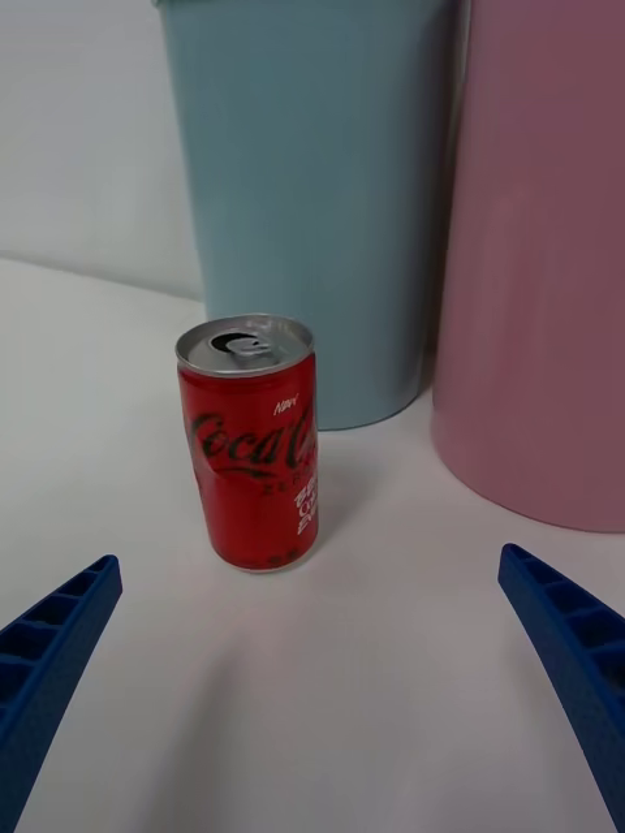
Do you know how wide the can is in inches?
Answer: 2.0 inches.
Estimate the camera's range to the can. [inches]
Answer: 7.4 inches.
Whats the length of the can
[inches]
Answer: 4.3 inches.
